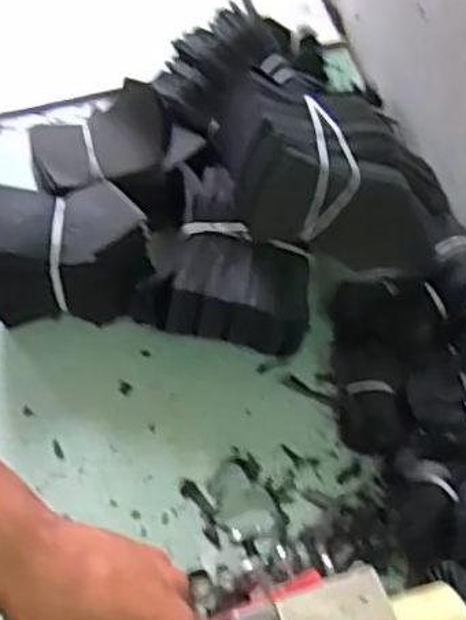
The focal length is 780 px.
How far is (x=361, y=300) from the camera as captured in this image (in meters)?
0.629

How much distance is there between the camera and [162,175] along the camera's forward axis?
25.59 inches

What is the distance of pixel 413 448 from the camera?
1.820 feet

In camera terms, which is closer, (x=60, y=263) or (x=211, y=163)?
(x=60, y=263)

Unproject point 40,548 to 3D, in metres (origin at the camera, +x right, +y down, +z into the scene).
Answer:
(-0.081, 0.100, 0.321)

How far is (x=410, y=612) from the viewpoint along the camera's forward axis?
0.418m

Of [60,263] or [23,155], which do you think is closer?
[60,263]

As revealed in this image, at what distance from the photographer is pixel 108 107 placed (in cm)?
74.4

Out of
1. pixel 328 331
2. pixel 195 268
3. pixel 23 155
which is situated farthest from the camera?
pixel 23 155

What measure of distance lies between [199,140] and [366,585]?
0.406 m

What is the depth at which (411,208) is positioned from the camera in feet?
1.831

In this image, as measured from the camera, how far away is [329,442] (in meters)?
0.600

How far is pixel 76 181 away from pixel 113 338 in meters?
0.129

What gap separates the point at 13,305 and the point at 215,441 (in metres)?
0.197

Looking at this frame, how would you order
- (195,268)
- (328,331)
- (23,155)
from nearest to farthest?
(195,268), (328,331), (23,155)

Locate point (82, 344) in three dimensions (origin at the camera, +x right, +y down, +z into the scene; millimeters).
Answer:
(-123, 28, 638)

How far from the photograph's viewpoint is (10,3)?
2.847 feet

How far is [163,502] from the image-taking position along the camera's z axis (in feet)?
1.884

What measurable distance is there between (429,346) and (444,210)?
0.488ft

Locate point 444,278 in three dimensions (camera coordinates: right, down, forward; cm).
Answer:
(15.7, -2.3, 58.3)

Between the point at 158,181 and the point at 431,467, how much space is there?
31.5cm

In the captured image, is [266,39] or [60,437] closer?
[60,437]

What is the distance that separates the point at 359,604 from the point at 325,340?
0.890 ft
